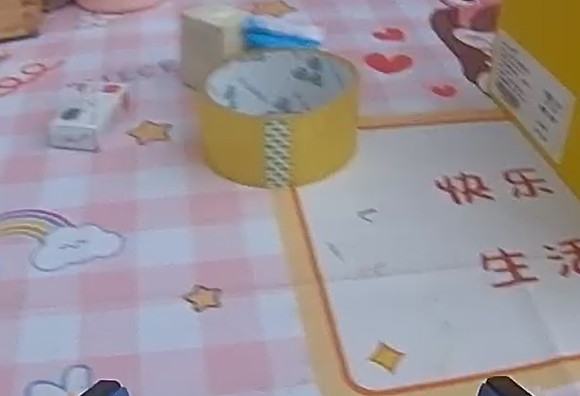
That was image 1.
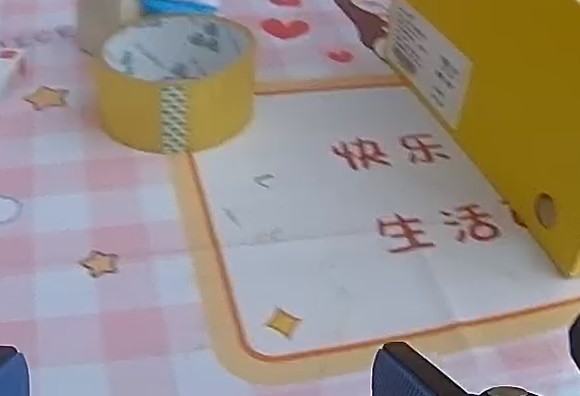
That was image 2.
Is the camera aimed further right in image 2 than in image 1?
yes
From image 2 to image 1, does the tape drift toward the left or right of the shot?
right
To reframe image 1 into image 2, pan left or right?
right
